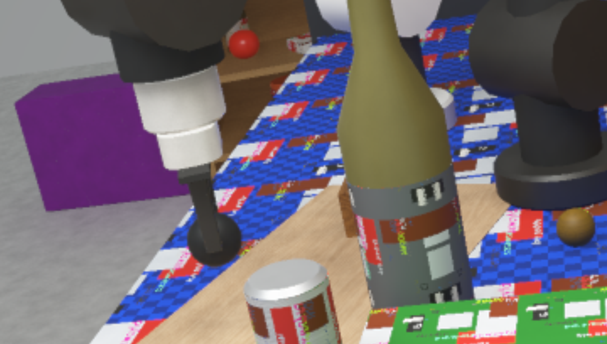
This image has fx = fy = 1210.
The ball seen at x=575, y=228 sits 1010 millimetres from the camera.
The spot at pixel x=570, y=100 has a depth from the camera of 1073 millimetres.
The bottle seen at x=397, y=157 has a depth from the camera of 810 millimetres.
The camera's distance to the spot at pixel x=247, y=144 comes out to 1518 millimetres.
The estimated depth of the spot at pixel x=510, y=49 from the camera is 1096 millimetres.
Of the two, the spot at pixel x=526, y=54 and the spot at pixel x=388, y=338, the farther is the spot at pixel x=526, y=54.
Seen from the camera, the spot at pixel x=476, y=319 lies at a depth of 800 millimetres.
